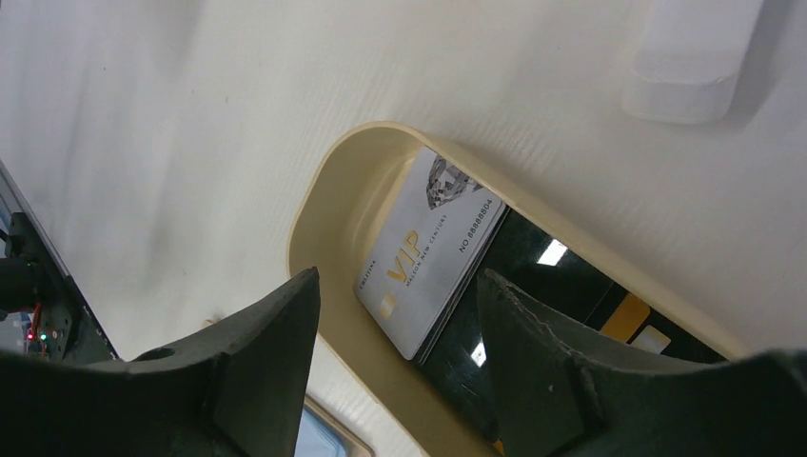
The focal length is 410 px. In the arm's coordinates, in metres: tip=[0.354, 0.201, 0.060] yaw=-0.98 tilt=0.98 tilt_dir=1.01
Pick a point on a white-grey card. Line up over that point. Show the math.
White-grey card: pixel (443, 213)
Going straight down, the gripper lands at: (438, 266)
Error right in the picture ≈ 0.002 m
Error up in the picture ≈ 0.023 m
Picture right, in the arm's axes = (cos(yaw), sin(yaw)) = (cos(-0.98), sin(-0.98)) = (0.557, -0.830)
Picture up, in the arm's axes = (-sin(yaw), cos(yaw)) = (0.830, 0.557)
Move = error right · picture right + error up · picture up = 0.002 · (0.557, -0.830) + 0.023 · (0.830, 0.557) = (0.020, 0.011) m
Target = tip + move = (0.354, 0.201) + (0.020, 0.011) = (0.374, 0.212) m
Length of the move = √(0.020² + 0.011²) = 0.023 m
Lined up to begin with (within 0.02 m)? 0.023 ≥ 0.02, so no
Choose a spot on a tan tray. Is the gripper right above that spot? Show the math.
Tan tray: pixel (365, 166)
Going straight down, the gripper lands at: (438, 266)
Error right in the picture ≈ -0.035 m
Error up in the picture ≈ 0.045 m
Picture right, in the arm's axes = (cos(yaw), sin(yaw)) = (cos(-0.98), sin(-0.98)) = (0.557, -0.830)
Picture up, in the arm's axes = (-sin(yaw), cos(yaw)) = (0.830, 0.557)
Move = error right · picture right + error up · picture up = -0.035 · (0.557, -0.830) + 0.045 · (0.830, 0.557) = (0.018, 0.054) m
Target = tip + move = (0.354, 0.201) + (0.018, 0.054) = (0.372, 0.255) m
Length of the move = √(0.018² + 0.054²) = 0.057 m
Lined up (within 0.02 m)? 0.057 ≥ 0.02, so no
